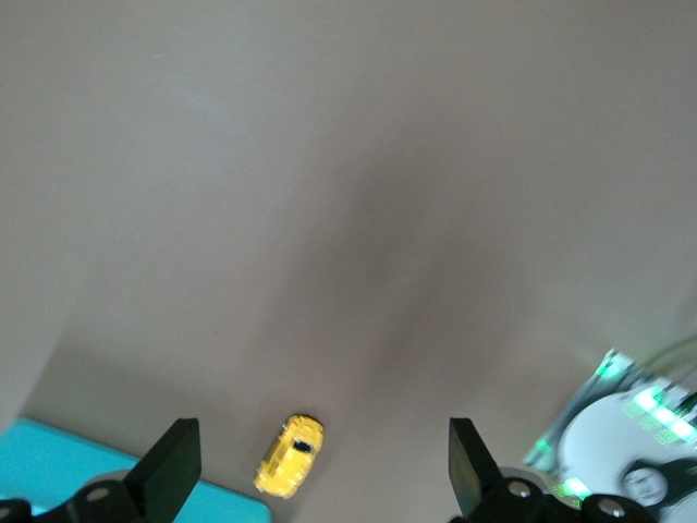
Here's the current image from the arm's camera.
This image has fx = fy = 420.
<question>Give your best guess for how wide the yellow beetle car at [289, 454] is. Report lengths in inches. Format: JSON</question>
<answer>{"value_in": 1.7}</answer>
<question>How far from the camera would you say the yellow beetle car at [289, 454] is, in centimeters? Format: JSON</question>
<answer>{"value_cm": 40.1}</answer>
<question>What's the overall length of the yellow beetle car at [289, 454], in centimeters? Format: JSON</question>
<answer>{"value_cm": 8.9}</answer>
